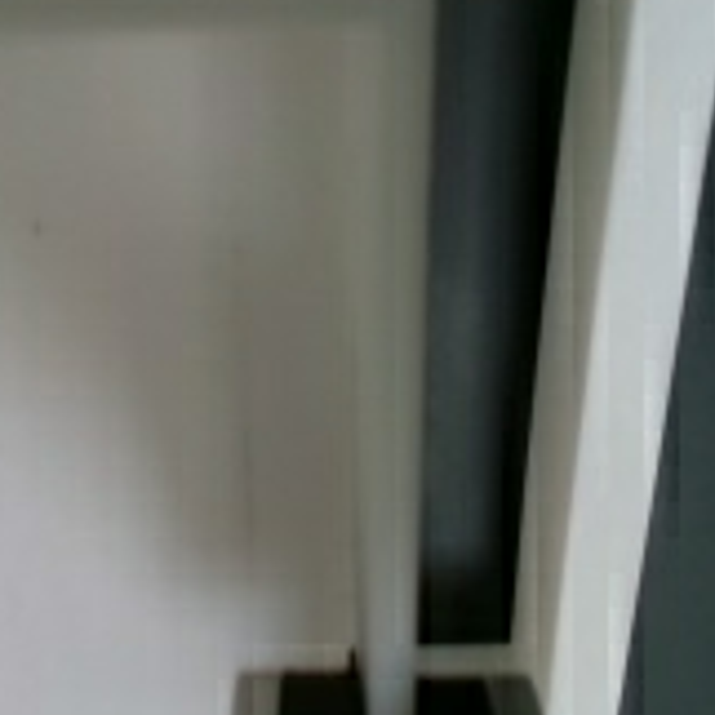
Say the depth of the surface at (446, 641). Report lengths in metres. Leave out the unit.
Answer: 0.224
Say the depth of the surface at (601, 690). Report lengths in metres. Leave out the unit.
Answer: 0.197
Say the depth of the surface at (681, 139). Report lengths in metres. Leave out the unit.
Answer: 0.157
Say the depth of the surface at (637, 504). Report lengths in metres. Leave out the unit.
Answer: 0.181
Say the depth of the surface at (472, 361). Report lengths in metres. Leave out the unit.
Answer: 0.199
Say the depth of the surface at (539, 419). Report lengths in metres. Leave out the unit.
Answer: 0.199
